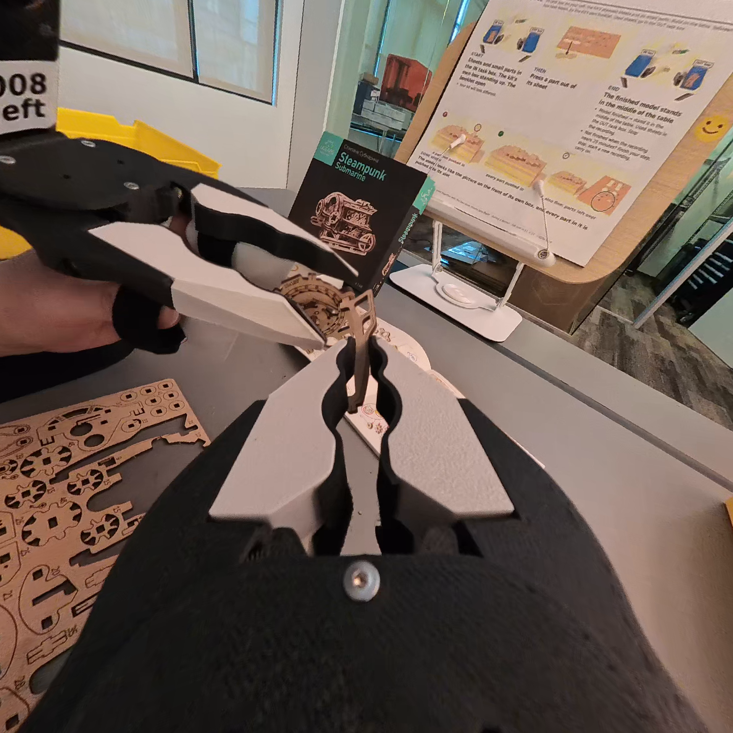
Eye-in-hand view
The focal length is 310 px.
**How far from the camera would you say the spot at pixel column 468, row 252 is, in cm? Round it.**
That's 324 cm.

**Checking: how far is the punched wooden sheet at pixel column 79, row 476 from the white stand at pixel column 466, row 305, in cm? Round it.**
Somewhere around 52 cm.

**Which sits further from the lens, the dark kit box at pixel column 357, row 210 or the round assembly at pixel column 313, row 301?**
The more distant is the dark kit box.

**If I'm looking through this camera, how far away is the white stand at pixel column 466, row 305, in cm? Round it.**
The camera is 53 cm from the white stand at pixel column 466, row 305.

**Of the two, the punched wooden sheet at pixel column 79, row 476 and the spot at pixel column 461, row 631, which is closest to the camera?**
The spot at pixel column 461, row 631.

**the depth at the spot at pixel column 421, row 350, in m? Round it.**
The depth is 0.37 m.

